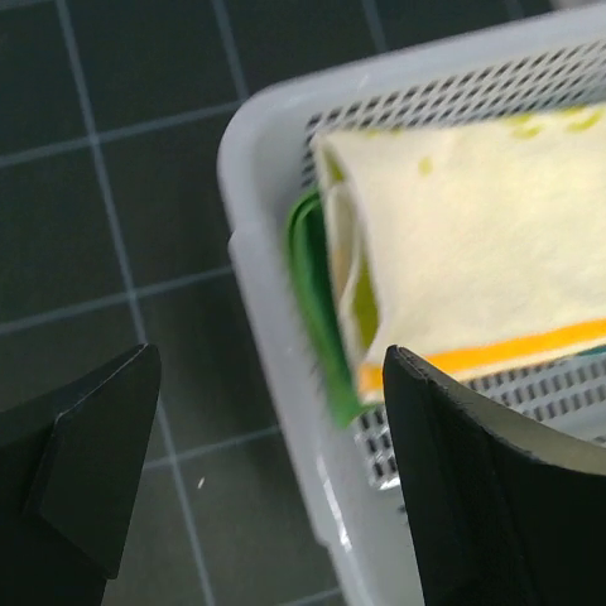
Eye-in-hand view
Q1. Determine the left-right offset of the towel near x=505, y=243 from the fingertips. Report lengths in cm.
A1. 12.7 cm to the right.

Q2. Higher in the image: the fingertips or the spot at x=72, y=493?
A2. The fingertips.

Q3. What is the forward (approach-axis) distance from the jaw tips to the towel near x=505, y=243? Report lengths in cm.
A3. 11.7 cm.

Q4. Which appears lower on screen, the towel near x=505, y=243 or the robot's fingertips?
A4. The robot's fingertips.

